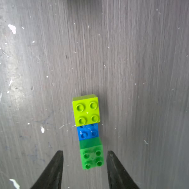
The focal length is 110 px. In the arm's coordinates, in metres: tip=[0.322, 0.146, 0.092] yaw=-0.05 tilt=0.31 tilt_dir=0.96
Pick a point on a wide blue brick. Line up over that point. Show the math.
Wide blue brick: pixel (88, 132)
Spot straight below the gripper: (82, 125)
Offset right in the image: about 0.009 m
Offset up in the image: about -0.011 m
Image right, in the arm's axes = (cos(yaw), sin(yaw)) = (cos(-0.05), sin(-0.05)) = (0.999, -0.050)
Image up, in the arm's axes = (-sin(yaw), cos(yaw)) = (0.050, 0.999)
Move = offset right * image right + offset up * image up = 0.009 * (0.999, -0.050) + (-0.011) * (0.050, 0.999) = (0.008, -0.011) m
Goal = tip + move = (0.322, 0.146) + (0.008, -0.011) = (0.330, 0.135) m
Length of the move = sqrt(0.008^2 + (-0.011)^2) = 0.014 m
Lined up already (within 0.02 m)? 0.014 < 0.02, so yes
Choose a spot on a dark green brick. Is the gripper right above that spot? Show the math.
Dark green brick: pixel (92, 157)
Spot straight below the gripper: (82, 125)
Offset right in the image: about 0.012 m
Offset up in the image: about -0.037 m
Image right, in the arm's axes = (cos(yaw), sin(yaw)) = (cos(-0.05), sin(-0.05)) = (0.999, -0.050)
Image up, in the arm's axes = (-sin(yaw), cos(yaw)) = (0.050, 0.999)
Move = offset right * image right + offset up * image up = 0.012 * (0.999, -0.050) + (-0.037) * (0.050, 0.999) = (0.010, -0.038) m
Goal = tip + move = (0.322, 0.146) + (0.010, -0.038) = (0.332, 0.108) m
Length of the move = sqrt(0.010^2 + (-0.038)^2) = 0.039 m
Lined up (within 0.02 m)? 0.039 >= 0.02, so no
